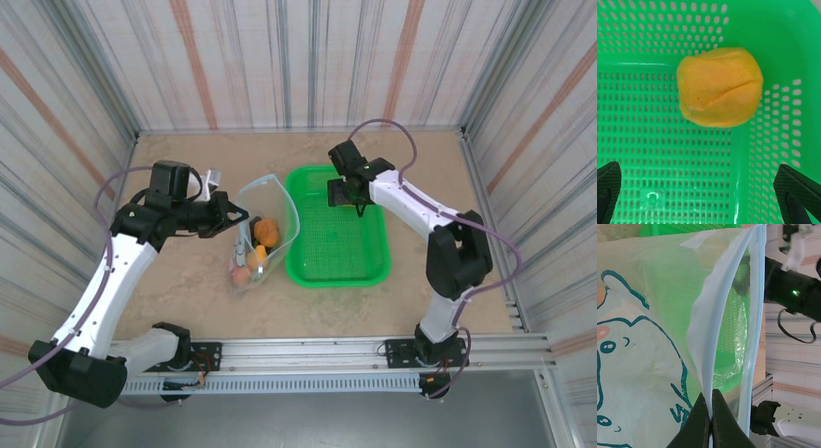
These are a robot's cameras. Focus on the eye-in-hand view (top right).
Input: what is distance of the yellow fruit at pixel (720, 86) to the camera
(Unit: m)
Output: 0.138 meters
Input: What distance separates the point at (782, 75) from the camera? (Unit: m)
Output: 0.151 meters
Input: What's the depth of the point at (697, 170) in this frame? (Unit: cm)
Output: 20.4 centimeters
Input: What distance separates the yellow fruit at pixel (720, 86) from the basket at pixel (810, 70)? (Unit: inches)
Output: 2.4 inches
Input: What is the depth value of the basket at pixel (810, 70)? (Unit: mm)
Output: 127 millimeters
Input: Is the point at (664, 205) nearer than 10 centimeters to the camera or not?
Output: No
